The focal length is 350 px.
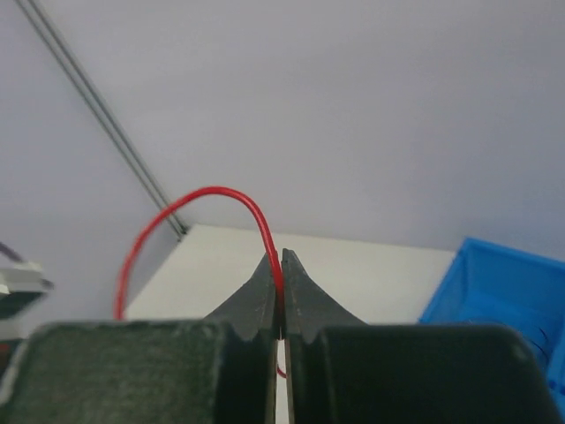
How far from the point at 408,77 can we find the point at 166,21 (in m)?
0.40

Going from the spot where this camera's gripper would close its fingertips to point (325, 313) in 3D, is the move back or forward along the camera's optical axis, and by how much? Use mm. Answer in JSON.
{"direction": "back", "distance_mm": 68}

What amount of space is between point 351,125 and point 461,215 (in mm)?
244

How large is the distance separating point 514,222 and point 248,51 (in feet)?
1.67

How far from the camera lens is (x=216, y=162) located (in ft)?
2.49

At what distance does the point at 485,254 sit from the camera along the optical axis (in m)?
0.51

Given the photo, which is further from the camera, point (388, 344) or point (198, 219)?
point (198, 219)

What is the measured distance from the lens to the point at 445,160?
0.53m

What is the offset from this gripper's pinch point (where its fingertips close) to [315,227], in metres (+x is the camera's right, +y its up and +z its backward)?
(0.073, -0.006, -0.622)

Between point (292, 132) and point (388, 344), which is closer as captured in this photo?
point (388, 344)

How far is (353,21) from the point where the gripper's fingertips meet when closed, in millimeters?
420

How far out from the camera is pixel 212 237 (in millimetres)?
918

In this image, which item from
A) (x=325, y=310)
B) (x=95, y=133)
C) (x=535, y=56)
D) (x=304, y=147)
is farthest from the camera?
(x=95, y=133)

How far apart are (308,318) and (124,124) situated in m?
0.85

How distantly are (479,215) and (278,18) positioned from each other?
0.45m

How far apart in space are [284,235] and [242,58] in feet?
1.36

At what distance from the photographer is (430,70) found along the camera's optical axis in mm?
454

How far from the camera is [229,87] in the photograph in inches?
23.97

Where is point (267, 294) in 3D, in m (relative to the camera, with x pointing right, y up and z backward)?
(-0.004, -0.022, -0.097)

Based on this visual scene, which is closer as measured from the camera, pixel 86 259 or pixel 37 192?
pixel 37 192

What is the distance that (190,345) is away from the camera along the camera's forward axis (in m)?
0.03

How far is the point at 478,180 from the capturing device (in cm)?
53.2

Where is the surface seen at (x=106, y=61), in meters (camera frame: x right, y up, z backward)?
(-0.357, 0.313, -0.688)

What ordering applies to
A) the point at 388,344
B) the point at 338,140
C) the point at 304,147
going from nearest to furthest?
the point at 388,344 → the point at 338,140 → the point at 304,147

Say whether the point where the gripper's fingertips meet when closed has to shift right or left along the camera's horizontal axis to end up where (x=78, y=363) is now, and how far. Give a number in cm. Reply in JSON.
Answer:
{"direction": "left", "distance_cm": 1.8}

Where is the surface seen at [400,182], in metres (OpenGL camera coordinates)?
(0.202, 0.059, -0.596)

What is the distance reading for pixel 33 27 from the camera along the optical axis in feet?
2.17
